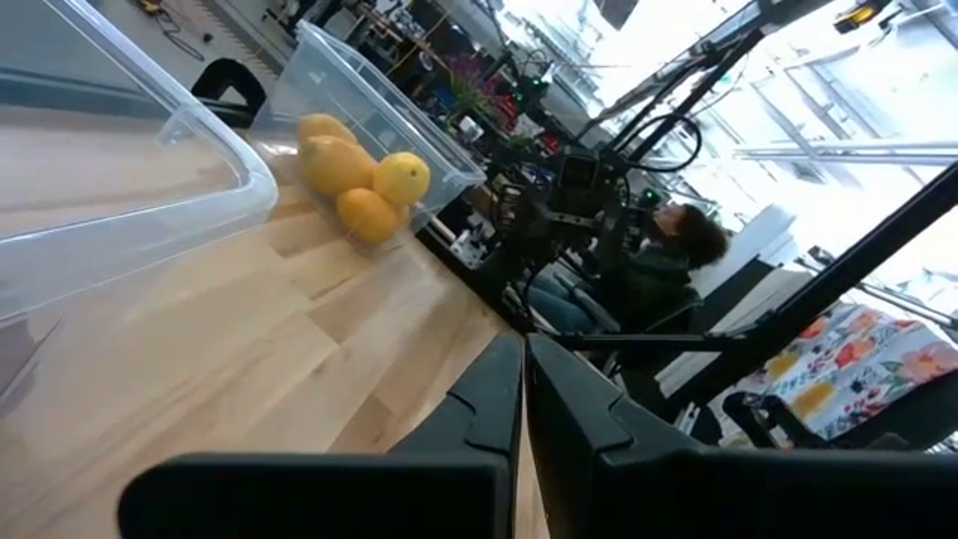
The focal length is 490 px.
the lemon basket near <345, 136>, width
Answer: 225 mm.
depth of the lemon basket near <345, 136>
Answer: 532 mm.
